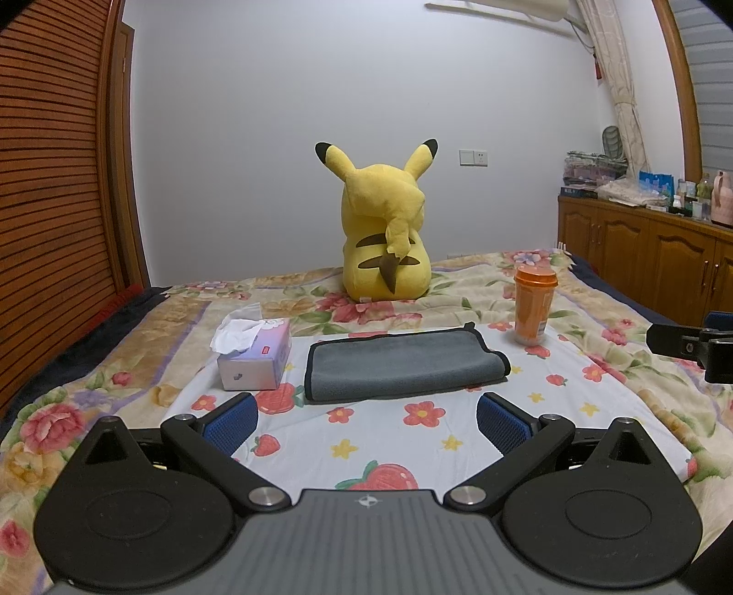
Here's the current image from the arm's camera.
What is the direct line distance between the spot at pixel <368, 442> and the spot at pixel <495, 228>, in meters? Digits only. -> 1.802
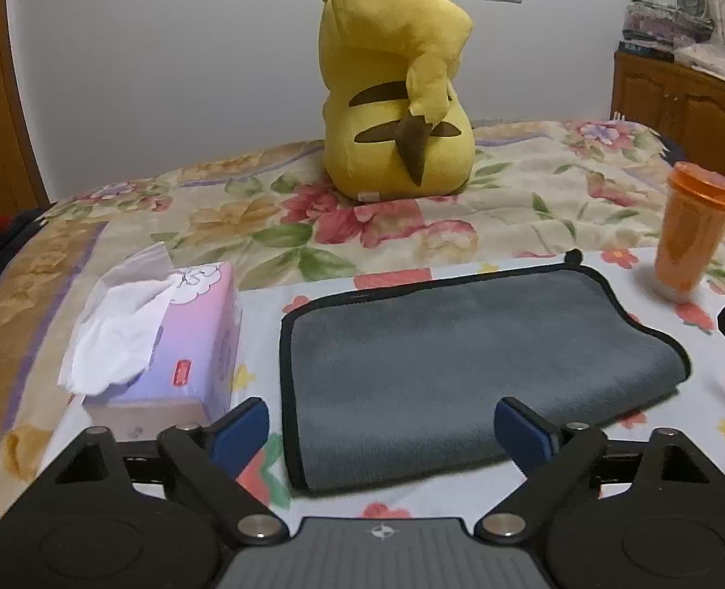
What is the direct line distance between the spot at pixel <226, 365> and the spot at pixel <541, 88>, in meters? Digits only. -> 1.745
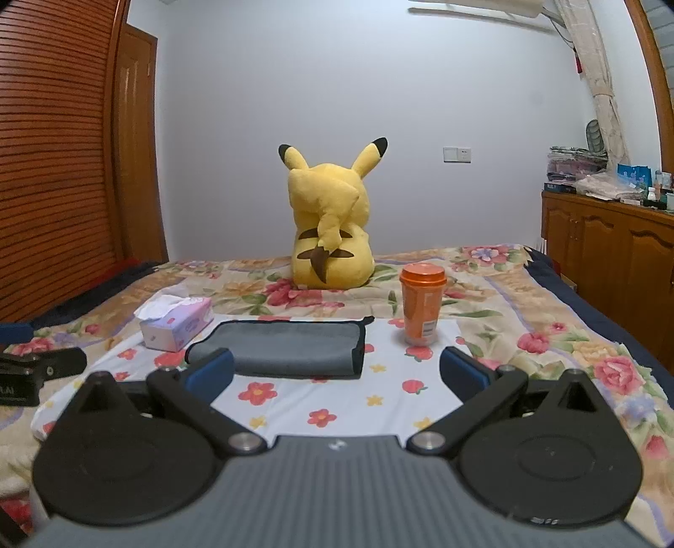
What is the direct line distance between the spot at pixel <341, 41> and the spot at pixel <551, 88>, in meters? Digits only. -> 1.393
